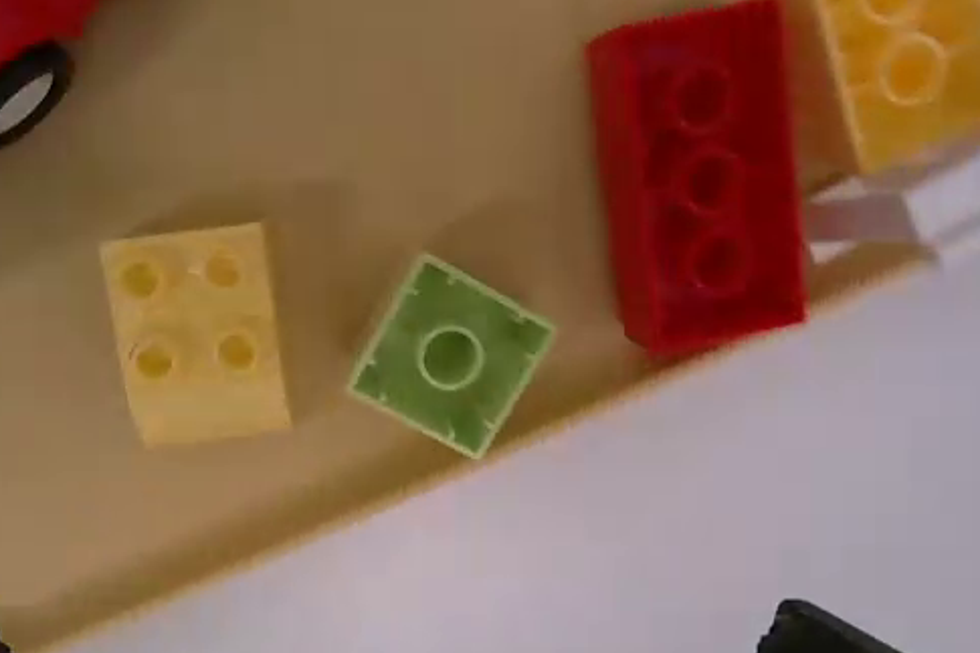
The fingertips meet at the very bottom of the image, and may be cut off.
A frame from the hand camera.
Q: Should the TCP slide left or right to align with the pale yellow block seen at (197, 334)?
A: Left
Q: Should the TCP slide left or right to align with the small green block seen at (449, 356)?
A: Right
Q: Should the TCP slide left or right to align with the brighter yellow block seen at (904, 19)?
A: Right
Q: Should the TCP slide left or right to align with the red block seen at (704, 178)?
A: Right
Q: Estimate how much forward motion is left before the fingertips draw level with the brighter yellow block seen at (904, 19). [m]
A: 0.095 m
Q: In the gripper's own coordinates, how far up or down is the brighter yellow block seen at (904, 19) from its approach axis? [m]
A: 0.065 m up
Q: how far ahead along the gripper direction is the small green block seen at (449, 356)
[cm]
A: 8.0 cm
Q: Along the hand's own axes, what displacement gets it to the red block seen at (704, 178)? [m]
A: 0.066 m right, 0.035 m up, 0.089 m forward
